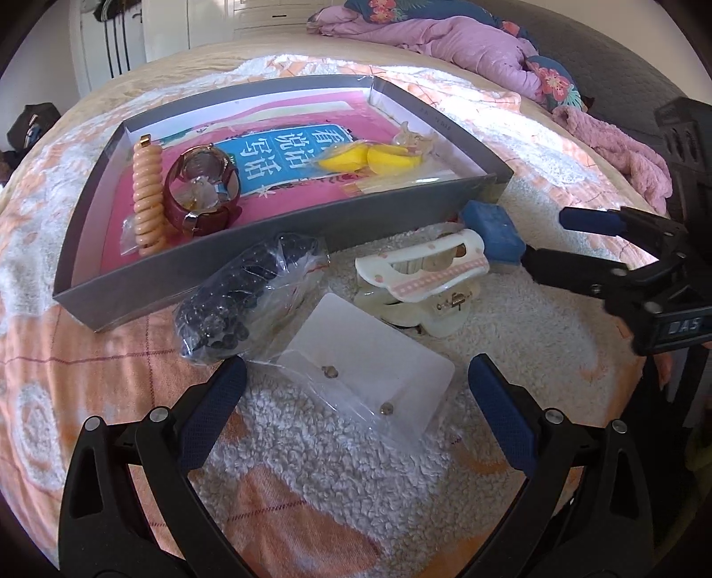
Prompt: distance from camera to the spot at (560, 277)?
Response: Maybe 10.4 centimeters.

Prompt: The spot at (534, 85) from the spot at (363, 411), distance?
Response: roughly 111.8 centimeters

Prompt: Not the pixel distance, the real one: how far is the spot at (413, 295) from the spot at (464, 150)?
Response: Estimated: 17.4 centimeters.

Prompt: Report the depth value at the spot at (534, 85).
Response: It's 62.2 centimeters away.

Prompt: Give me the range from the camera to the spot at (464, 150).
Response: Around 20.9 centimeters.

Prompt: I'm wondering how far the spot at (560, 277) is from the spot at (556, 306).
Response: Roughly 5.4 centimeters in a straight line.

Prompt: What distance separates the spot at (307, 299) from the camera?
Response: Maybe 11.7 centimeters.

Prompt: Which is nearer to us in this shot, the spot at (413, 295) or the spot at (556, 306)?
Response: The spot at (413, 295) is nearer.

